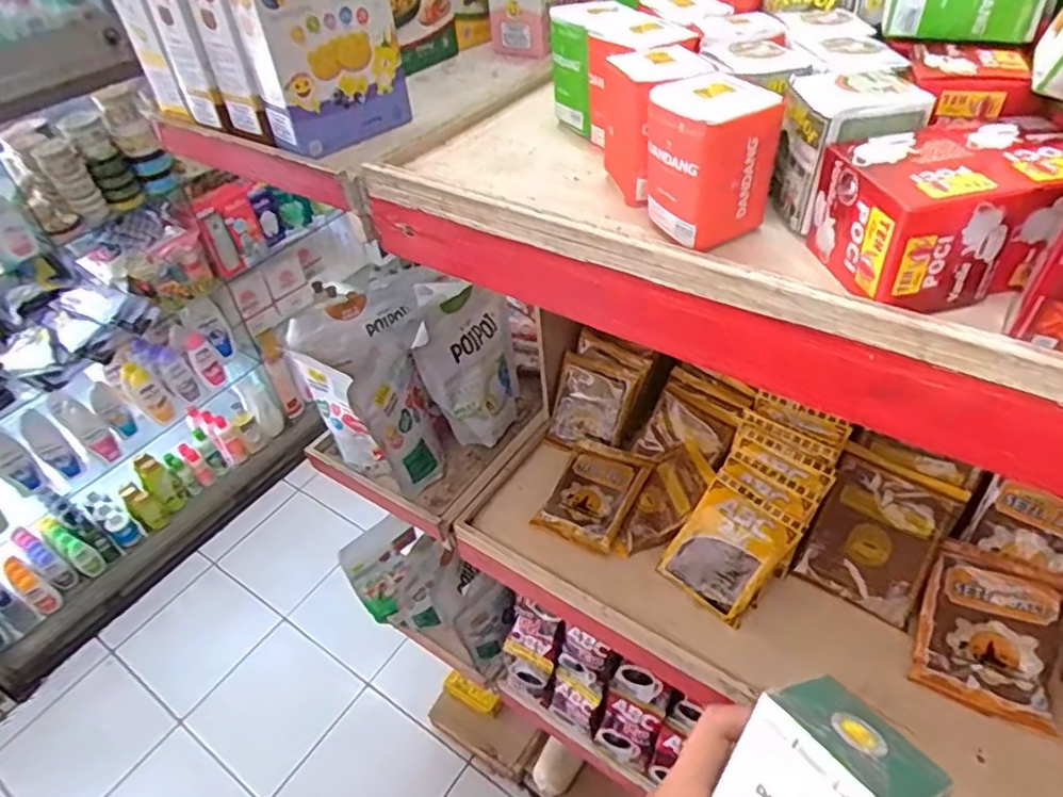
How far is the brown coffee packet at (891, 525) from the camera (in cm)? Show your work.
Endpoints: (909, 468), (849, 602)
Physical size ≈ 14.0 cm
Size in the image = √((909 - 849)² + (602 - 468)²) = 147 px
Focal length ≈ 660 px
Distance from the camera = focal length × physical size / size in the image = 660 × 14.0 / 147 = 62.9 cm
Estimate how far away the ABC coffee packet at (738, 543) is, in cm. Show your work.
Endpoints: (761, 507), (695, 600)
Physical size ≈ 11.0 cm
Size in the image = √((761 - 695)² + (600 - 507)²) = 114 px
Distance from the camera = focal length × physical size / size in the image = 660 × 11.0 / 114 = 63.7 cm
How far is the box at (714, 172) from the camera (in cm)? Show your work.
Endpoints: (709, 72), (709, 250)
Physical size ≈ 9.3 cm
Size in the image = 250 - 72 = 178 px
Distance from the camera = focal length × physical size / size in the image = 660 × 9.3 / 178 = 34.5 cm
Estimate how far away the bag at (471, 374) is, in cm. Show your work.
Endpoints: (452, 280), (477, 445)
Physical size ≈ 19.8 cm
Size in the image = √((477 - 452)² + (445 - 280)²) = 167 px
Distance from the camera = focal length × physical size / size in the image = 660 × 19.8 / 167 = 78.3 cm
